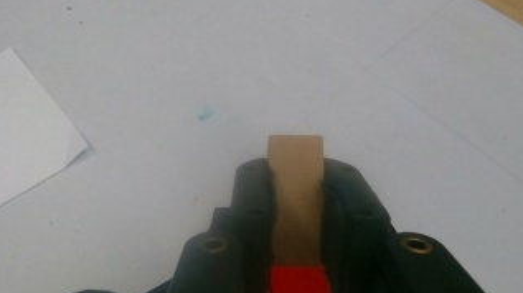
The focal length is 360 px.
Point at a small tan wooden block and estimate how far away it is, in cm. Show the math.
Pixel: (296, 150)
Edge pixels: (295, 135), (295, 264)
Span in the image = 264 - 135 = 129 px
True span ≈ 3.7 cm
Distance = focal length * true span / span in the image = 360 * 3.7 / 129 = 10.3 cm
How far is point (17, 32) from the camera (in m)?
0.253
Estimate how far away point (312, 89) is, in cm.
25.3
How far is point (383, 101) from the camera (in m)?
0.254
